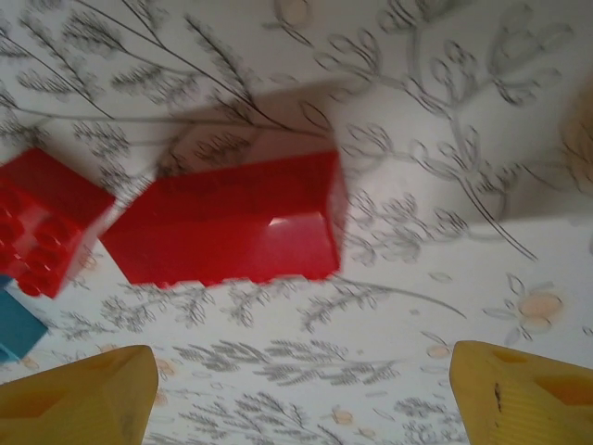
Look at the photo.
Measure the straight-line distance from the red brick at (227, 232) to pixel (410, 353). Give it in centimeters. Return JSON. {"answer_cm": 10.4}
How much distance lies between pixel (372, 164) and pixel (547, 213), point to point, in centimeters? Return JSON. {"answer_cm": 5.3}
Find out if pixel (372, 164) is farther than 20 cm from the camera
Return JSON. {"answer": false}
For this image, is the camera closer to the red brick at (227, 232) or not, when compared with pixel (24, 349)? Return JSON. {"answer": true}
Which is the more faraway one, pixel (410, 353) or pixel (547, 213)? Return JSON. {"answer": "pixel (410, 353)"}
From the camera's point of view, which is nearer: pixel (566, 54) or pixel (146, 336)? Return JSON. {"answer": "pixel (566, 54)"}
